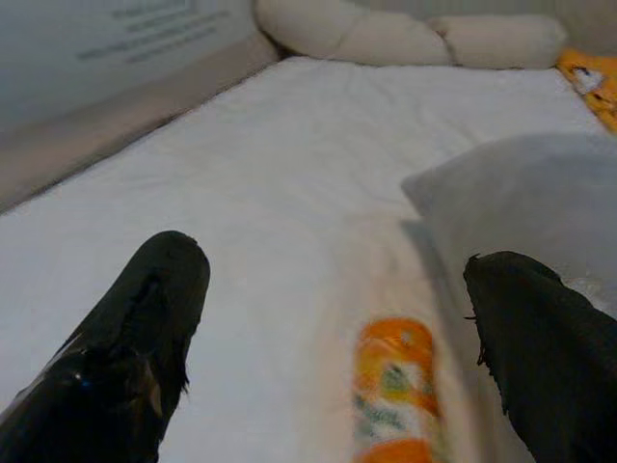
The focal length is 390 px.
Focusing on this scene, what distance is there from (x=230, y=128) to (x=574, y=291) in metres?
0.63

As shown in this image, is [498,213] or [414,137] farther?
[414,137]

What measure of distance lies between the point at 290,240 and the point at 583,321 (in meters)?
0.36

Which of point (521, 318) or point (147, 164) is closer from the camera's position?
point (521, 318)

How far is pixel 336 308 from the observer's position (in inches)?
13.38

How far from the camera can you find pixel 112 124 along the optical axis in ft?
1.87

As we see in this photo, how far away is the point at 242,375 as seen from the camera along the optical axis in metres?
0.29

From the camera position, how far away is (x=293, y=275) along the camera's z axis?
0.37 metres

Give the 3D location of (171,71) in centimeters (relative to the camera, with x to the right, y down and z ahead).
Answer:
(-23.8, -26.8, 67.3)

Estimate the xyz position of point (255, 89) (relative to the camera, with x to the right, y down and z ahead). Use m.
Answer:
(-0.109, -0.285, 0.807)

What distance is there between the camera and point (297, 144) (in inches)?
23.63

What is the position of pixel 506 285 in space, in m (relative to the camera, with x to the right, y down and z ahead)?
(0.043, 0.013, 0.085)

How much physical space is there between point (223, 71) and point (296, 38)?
0.803 ft

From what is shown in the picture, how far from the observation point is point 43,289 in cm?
36.4

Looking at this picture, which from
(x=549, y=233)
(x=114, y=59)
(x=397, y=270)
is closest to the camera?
(x=549, y=233)

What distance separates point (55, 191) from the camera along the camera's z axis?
1.626ft

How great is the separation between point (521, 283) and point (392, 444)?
154 mm

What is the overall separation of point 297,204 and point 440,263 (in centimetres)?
17.8

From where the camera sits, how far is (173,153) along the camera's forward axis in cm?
57.7

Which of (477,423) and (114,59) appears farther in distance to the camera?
(114,59)

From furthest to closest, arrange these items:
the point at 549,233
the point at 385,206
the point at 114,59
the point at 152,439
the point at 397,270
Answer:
the point at 114,59 > the point at 385,206 > the point at 397,270 > the point at 549,233 > the point at 152,439

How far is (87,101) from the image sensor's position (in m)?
0.54

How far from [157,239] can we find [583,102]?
2.816ft
